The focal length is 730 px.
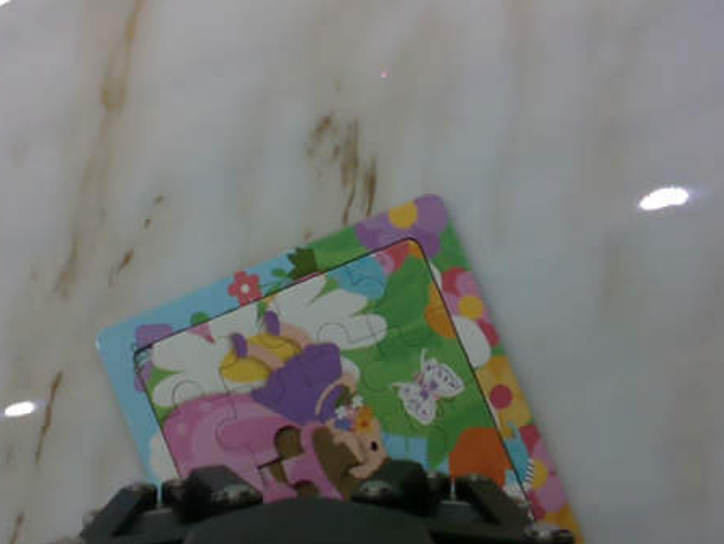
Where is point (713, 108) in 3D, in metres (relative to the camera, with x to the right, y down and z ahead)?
(0.133, -0.062, 0.285)

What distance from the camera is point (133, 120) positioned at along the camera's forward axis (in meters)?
0.289

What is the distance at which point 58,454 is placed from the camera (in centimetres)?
29.0

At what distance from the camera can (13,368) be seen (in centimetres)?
29.0

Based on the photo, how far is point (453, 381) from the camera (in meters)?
0.282

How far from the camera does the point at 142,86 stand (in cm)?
28.9

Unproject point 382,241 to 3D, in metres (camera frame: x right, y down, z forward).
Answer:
(0.008, -0.012, 0.283)

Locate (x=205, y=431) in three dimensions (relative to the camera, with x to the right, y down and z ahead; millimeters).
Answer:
(-62, 63, 284)

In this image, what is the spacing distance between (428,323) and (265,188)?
8.4 cm

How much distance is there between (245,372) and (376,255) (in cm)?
6.9

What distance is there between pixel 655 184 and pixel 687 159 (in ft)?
0.050

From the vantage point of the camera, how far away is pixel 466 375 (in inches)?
11.10

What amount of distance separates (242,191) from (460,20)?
10.8 centimetres

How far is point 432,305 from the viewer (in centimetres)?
28.2

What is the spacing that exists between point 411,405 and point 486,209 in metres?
0.082

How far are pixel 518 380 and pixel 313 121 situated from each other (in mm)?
129

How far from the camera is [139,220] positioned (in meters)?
0.289

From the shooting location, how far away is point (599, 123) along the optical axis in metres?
0.286
